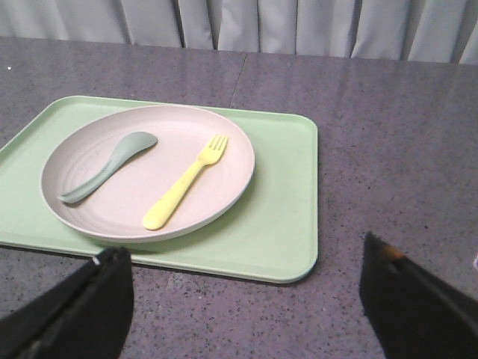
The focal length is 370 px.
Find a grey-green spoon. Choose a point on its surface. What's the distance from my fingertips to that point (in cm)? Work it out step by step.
Where the fingertips would meet: at (246, 271), depth: about 11.7 cm
Grey-green spoon: at (135, 142), depth: about 45.5 cm
Forward = object depth - fingertip depth = 45.5 - 11.7 = 33.8 cm
Right of the fingertips: about -12.8 cm
Down from the fingertips: about -6.7 cm
Straight-line distance = sqrt(forward^2 + right^2 + down^2) = sqrt(33.8^2 + (-12.8)^2 + (-6.7)^2) = 36.8 cm
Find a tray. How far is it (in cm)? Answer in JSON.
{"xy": [263, 239], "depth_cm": 35.3}
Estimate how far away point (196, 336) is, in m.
0.28
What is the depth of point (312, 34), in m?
0.66
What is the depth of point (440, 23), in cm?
62.0
